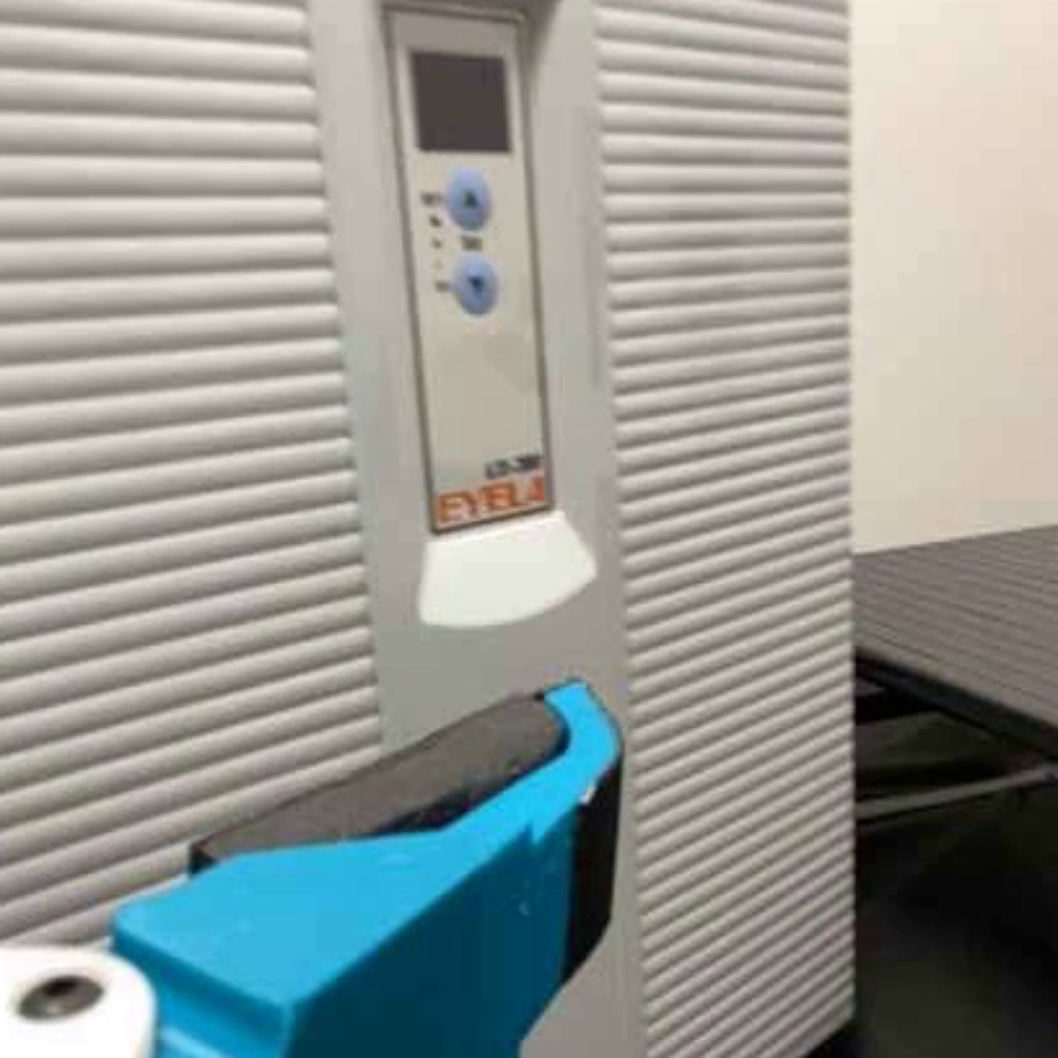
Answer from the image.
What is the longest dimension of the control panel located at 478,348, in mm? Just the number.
109
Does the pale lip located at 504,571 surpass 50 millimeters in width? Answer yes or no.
No.
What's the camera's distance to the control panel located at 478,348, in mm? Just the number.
264
